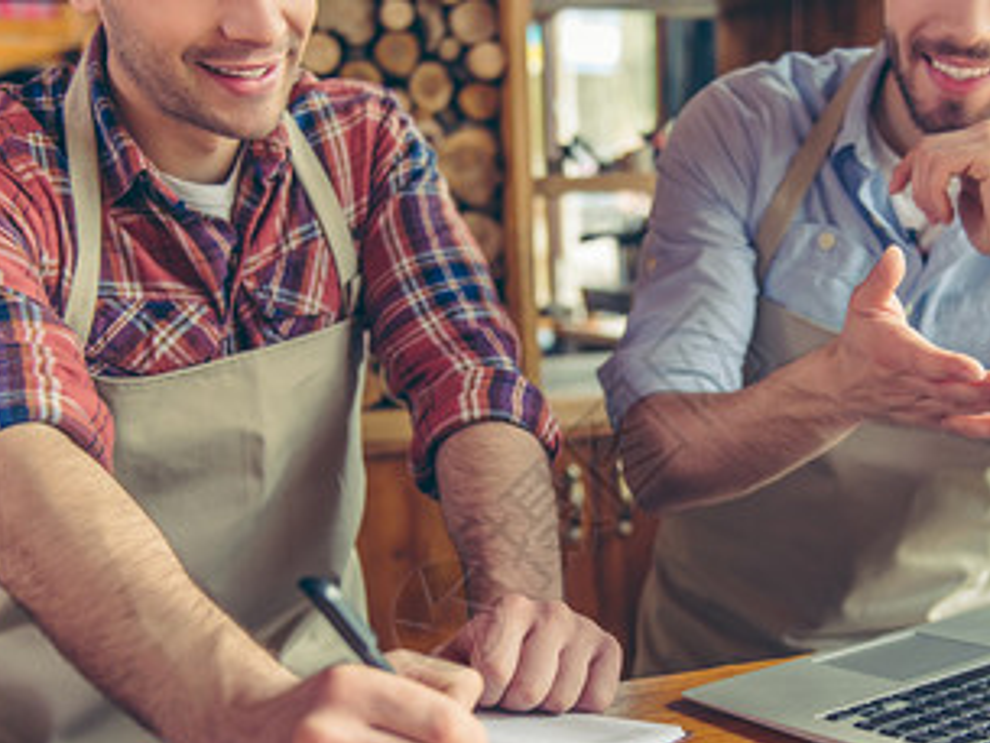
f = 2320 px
Is the gap between the camera and the beige apron at 202,488 smaller than 3 metres? Answer yes or no. Yes
What's the 3D distance the point at 335,157 to the beige apron at 202,488? Reply in plain English. Somewhere around 0.22 metres.
Depth to the laptop keyboard at 955,705, please. Reply in plain English. Around 1.15 metres.
the point at 335,157 further from lens than the black pen at 345,621
Answer yes or no. Yes
So how far away from us is the point at 709,588 in this picture? Reply in plain English. Its depth is about 1.60 metres.
